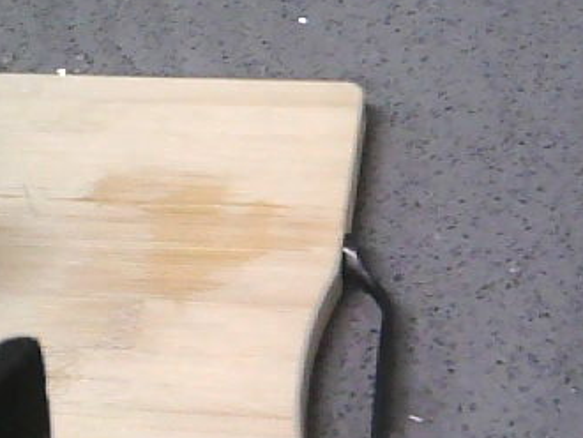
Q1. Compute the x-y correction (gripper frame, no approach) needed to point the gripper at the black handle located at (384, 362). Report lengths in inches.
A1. 0.3 inches to the right; 3.8 inches down.

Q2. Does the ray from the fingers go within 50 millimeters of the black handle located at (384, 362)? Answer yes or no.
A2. No.

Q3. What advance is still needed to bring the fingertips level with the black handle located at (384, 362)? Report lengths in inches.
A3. Roughly 5.9 inches.

